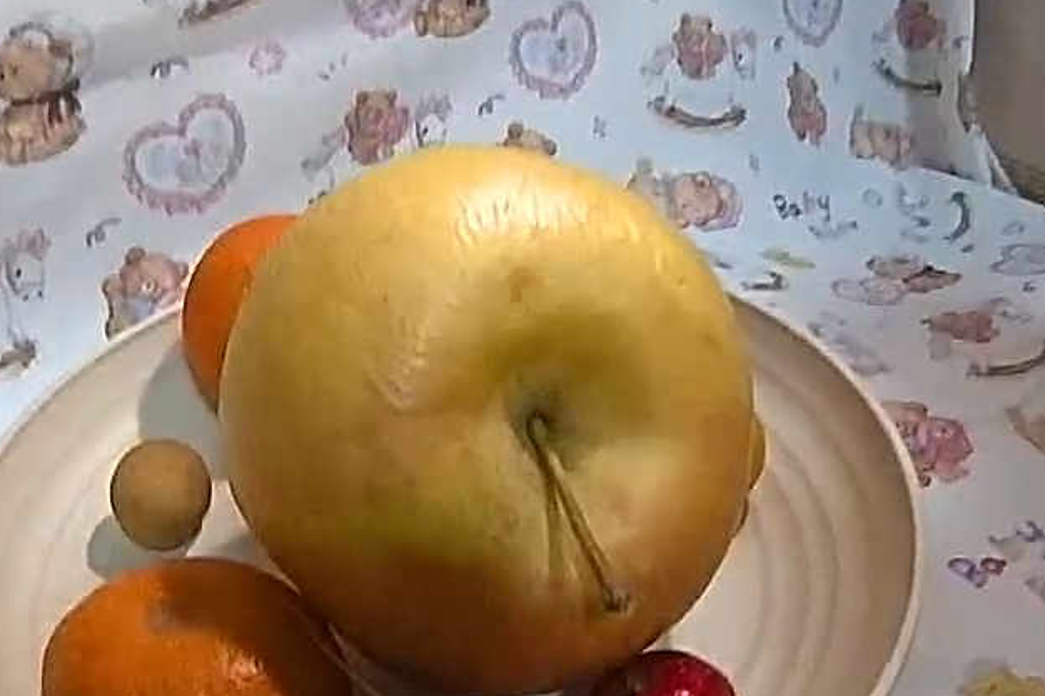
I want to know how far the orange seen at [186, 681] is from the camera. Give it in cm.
14.4 centimetres

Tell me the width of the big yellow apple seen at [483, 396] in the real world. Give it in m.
0.084 metres

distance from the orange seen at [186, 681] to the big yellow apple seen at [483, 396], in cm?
5.9 centimetres

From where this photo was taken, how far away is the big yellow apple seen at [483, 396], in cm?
13.9 centimetres

